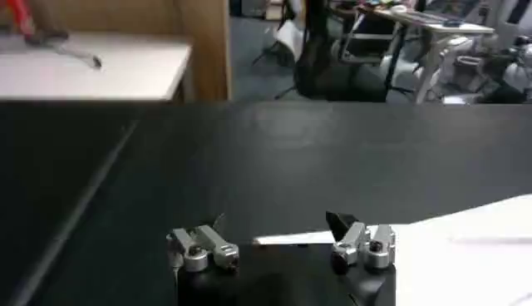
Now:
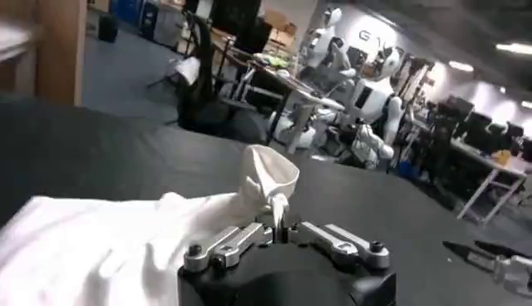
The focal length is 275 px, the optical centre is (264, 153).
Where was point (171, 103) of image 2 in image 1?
[279, 74]
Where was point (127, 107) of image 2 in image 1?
[242, 87]
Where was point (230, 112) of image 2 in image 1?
[352, 70]
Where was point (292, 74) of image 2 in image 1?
[410, 7]
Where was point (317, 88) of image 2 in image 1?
[449, 15]
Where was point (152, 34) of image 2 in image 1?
[240, 9]
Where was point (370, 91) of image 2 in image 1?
out of view
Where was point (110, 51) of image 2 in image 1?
hidden
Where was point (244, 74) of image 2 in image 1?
[353, 23]
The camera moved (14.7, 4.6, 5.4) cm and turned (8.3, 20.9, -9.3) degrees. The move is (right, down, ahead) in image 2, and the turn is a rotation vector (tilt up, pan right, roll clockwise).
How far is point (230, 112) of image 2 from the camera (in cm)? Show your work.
Match in image 1: (352, 70)
Lens distortion: small
With the camera's turn undone = (352, 70) rotated by (-8.3, -20.9, 9.3) degrees = (256, 121)
Shift in x = 256 - 230 = 26 px
Pixels from centre = 256 - 264 = -8 px
Depth = (focal length * move right - pixels from centre * move ahead) / shift = (275 * 14.7 - (-8) * 5.4) / 26 = (4042.5 - (-43.2)) / 26 = 4085.7 / 26 = 157.1 cm
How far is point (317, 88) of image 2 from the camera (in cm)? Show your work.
Match in image 1: (449, 15)
Lens distortion: small
With the camera's turn undone = (449, 15) rotated by (-8.3, -20.9, 9.3) degrees = (335, 96)
Shift in x = 335 - 317 = 18 px
Pixels from centre = 335 - 264 = 71 px
Depth = (focal length * move right - pixels from centre * move ahead) / shift = (275 * 14.7 - 71 * 5.4) / 18 = (4042.5 - 383.4) / 18 = 3659.1 / 18 = 203.3 cm
